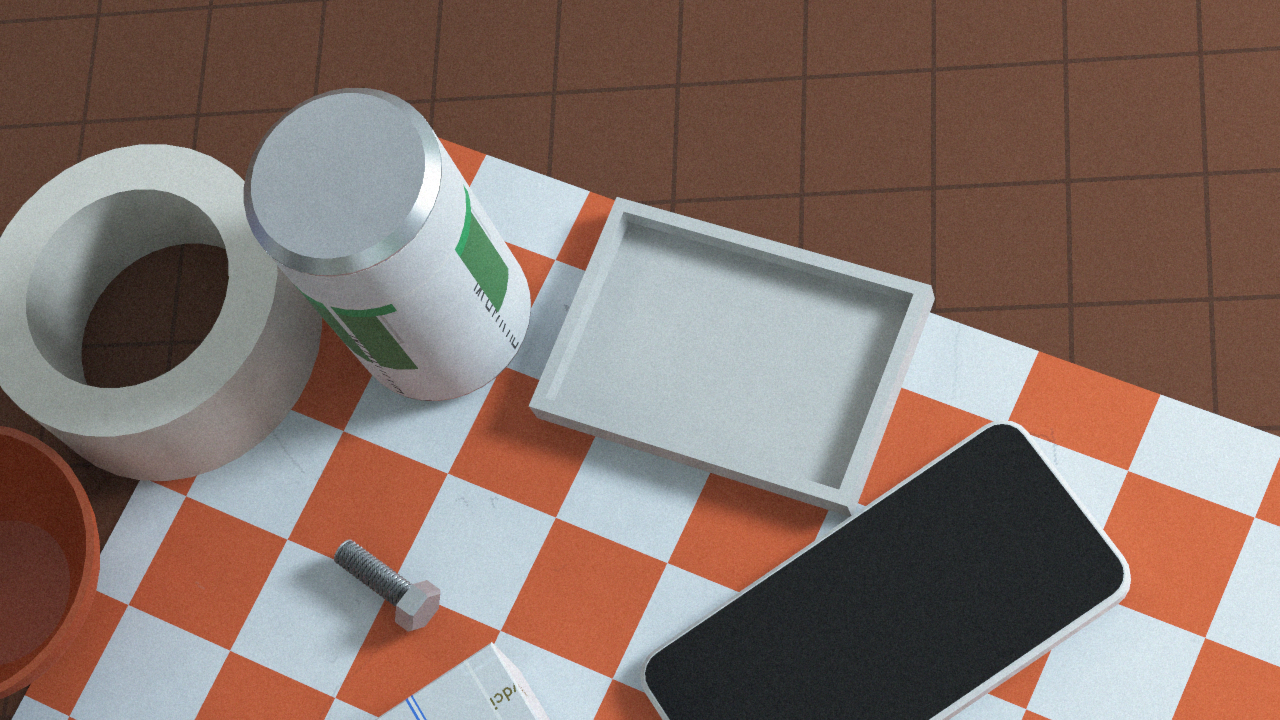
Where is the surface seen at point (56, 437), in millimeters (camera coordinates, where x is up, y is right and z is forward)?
(-28, -214, 935)

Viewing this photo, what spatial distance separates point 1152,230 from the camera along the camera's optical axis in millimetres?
873

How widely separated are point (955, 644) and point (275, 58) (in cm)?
35.2

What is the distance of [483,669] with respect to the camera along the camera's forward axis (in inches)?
32.54

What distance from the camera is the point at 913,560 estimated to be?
83.9 cm

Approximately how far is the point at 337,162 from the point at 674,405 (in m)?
0.15

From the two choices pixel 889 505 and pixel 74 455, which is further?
pixel 74 455

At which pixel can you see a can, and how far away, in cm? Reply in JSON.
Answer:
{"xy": [388, 243], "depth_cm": 79.6}

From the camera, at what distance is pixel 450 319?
0.85 meters

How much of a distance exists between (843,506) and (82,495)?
0.26 m

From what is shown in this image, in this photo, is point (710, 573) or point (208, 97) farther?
point (208, 97)

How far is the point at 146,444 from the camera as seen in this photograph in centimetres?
88.3

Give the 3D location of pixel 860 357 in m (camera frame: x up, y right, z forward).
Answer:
(0.001, 0.076, 0.875)

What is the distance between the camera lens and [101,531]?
917 millimetres

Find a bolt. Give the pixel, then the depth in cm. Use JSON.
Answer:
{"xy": [391, 586], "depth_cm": 87.1}

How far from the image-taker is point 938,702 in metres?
0.82

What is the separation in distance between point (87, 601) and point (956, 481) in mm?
298

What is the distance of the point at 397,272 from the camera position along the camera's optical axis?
0.81 m
